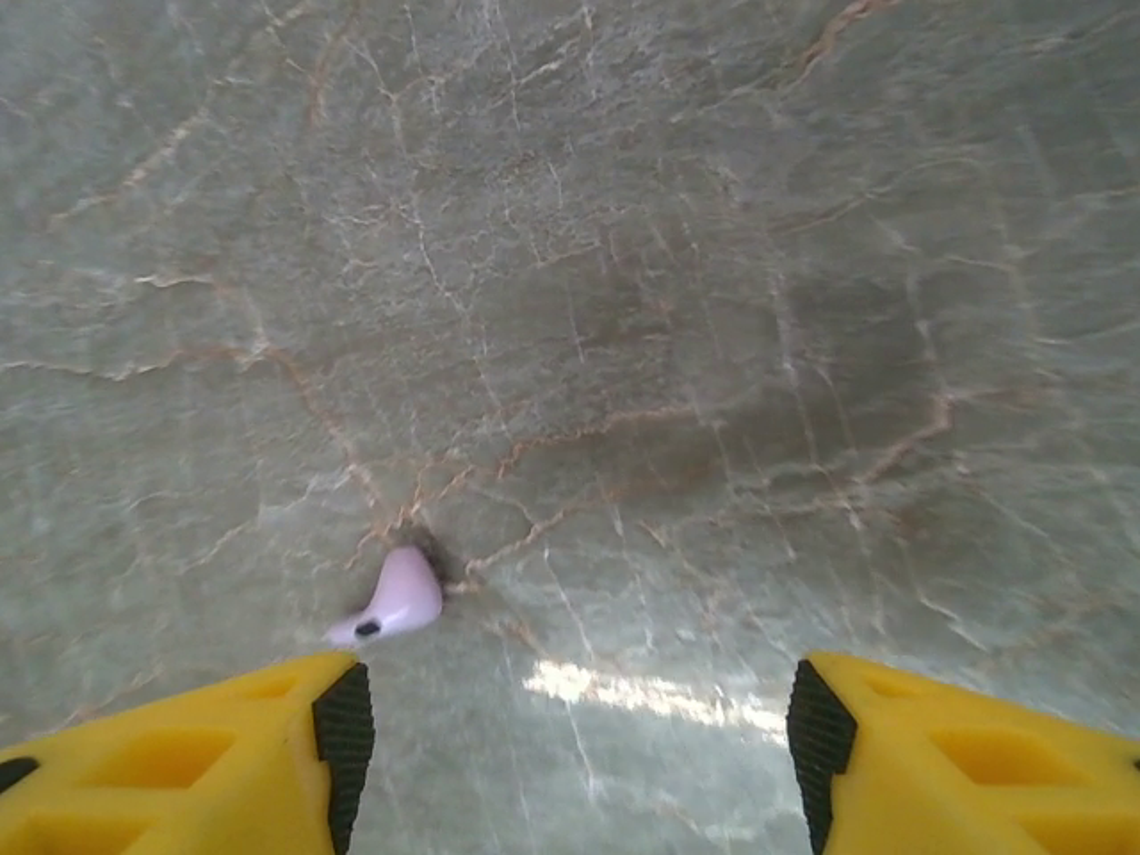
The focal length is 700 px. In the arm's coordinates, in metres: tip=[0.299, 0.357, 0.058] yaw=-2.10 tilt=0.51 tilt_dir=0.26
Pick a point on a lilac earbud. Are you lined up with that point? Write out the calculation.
Lilac earbud: pixel (405, 604)
Where the gripper would land: (659, 587)
Error right in the picture ≈ -0.049 m
Error up in the picture ≈ -0.005 m
Picture right, in the arm's axes = (cos(yaw), sin(yaw)) = (cos(-2.10), sin(-2.10)) = (-0.505, -0.863)
Picture up, in the arm's axes = (-sin(yaw), cos(yaw)) = (0.863, -0.505)
Move = error right × picture right + error up × picture up = -0.049 × (-0.505, -0.863) + (-0.005) × (0.863, -0.505) = (0.020, 0.045) m
Goal = tip + move = (0.299, 0.357) + (0.020, 0.045) = (0.319, 0.402) m
Length of the move = √(0.020² + 0.045²) = 0.049 m
Lined up (within 0.02 m)? 0.049 ≥ 0.02, so no
